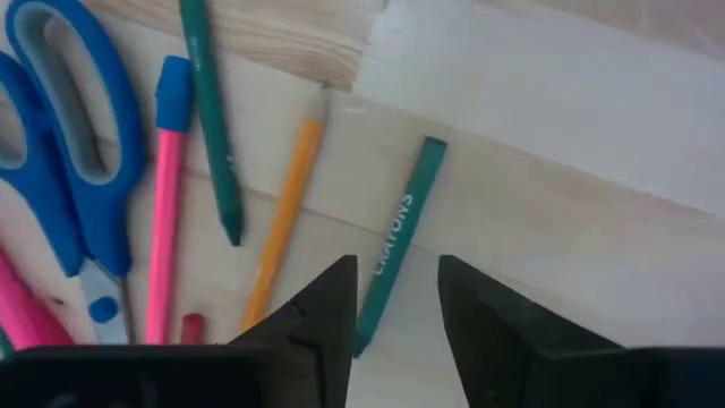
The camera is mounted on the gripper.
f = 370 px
depth of the surface at (161, 161) (cm): 13.2
camera depth of the surface at (95, 86) (cm): 13.6
the teal pencil near (399, 231) distance from lens (cm): 13.0
the surface at (112, 27) distance from lens (cm): 13.1
